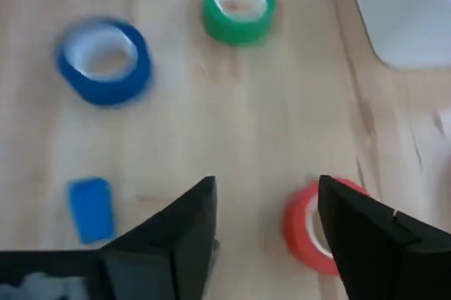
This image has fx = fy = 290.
1. In this picture, the red tape roll at (309, 250) is left of the gripper or right?
(1) left (2) right
(2) right
2. Give the horizontal offset in the image from the fingertips to the white bin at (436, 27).
(1) left 13cm (2) right 13cm
(2) right 13cm
3. How much more forward travel do the fingers need to be level with the white bin?
(1) 4cm (2) 14cm (3) 7cm (4) 2cm
(2) 14cm
4. How much up or down, in tool terms, separates the jaws' aim from the red tape roll at (309, 250)?
(1) up 7cm (2) down 7cm
(2) down 7cm
